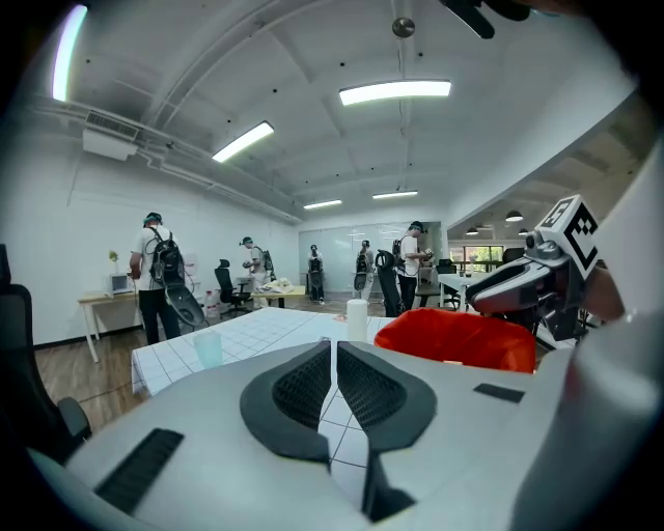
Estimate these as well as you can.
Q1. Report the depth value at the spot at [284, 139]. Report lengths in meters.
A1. Close to 2.901 meters.

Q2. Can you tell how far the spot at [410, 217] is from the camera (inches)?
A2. The camera is 190.1 inches from the spot at [410, 217].

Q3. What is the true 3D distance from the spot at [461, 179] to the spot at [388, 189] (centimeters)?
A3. ~236.9 centimeters

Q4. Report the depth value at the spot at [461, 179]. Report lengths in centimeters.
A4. Estimated at 317.5 centimeters.

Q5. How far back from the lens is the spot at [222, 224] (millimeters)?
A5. Estimated at 3318 millimeters.

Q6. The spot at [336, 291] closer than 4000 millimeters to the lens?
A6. No.

